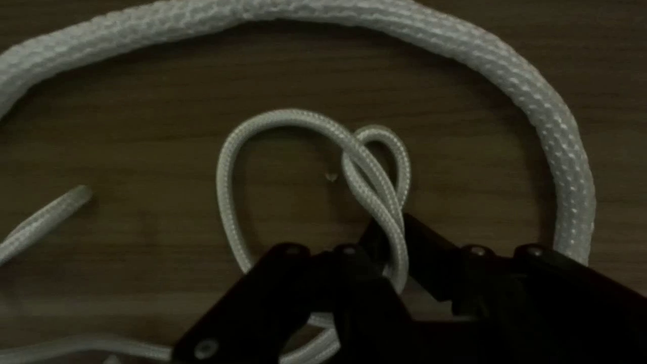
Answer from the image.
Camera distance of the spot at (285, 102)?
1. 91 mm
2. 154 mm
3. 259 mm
2.
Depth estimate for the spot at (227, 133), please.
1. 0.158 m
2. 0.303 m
1.
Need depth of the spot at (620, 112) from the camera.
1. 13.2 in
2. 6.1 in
2.
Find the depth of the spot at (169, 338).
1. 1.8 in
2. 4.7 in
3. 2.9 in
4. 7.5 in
4.
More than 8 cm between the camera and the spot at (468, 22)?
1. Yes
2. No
1.
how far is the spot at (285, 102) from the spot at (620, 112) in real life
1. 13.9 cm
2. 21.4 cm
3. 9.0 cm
1.
